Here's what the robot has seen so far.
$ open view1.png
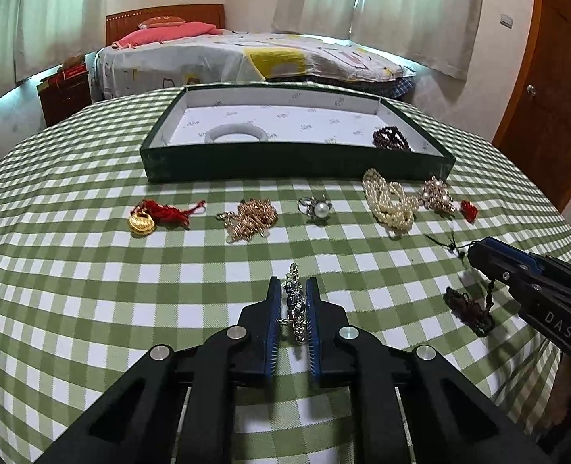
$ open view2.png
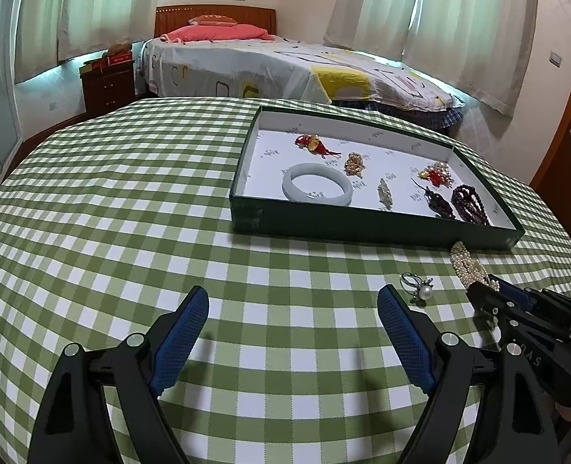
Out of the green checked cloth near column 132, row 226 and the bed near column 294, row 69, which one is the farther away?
The bed
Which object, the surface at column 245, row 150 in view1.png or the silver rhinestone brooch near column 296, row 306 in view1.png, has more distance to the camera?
The surface at column 245, row 150 in view1.png
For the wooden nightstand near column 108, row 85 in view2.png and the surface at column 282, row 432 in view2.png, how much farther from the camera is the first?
1187 mm
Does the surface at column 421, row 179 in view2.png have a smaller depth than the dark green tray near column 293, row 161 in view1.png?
No
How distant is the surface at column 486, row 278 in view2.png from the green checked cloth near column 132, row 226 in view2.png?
316 mm
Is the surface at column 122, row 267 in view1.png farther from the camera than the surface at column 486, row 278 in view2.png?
No
